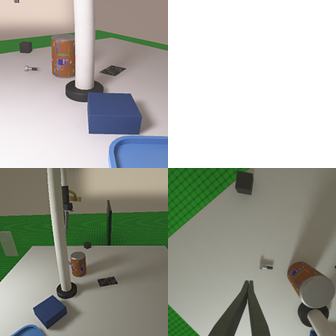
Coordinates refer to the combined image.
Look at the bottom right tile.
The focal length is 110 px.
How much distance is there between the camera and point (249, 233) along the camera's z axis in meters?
0.320

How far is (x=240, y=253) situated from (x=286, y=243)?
13.5 cm

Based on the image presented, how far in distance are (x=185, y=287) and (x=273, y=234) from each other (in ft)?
1.014

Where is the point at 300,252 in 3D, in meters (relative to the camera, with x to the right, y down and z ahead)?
(0.139, 0.002, 0.322)

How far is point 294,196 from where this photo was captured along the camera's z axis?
29.5 cm

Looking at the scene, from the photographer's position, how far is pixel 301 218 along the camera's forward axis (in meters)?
0.305

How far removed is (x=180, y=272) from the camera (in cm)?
35.2

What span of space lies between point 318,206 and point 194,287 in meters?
0.427

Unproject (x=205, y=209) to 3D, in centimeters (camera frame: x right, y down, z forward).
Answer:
(-12.3, -11.3, 31.4)

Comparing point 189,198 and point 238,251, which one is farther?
point 189,198

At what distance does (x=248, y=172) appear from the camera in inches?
11.44

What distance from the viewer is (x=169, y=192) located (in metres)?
1.160

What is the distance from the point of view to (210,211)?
1.030ft

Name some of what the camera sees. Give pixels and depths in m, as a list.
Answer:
- bolt (265, 267): 0.323 m
- can (311, 285): 0.224 m
- cube (244, 182): 0.262 m

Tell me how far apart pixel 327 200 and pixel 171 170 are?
55.66 inches

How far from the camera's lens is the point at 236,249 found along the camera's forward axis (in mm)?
330
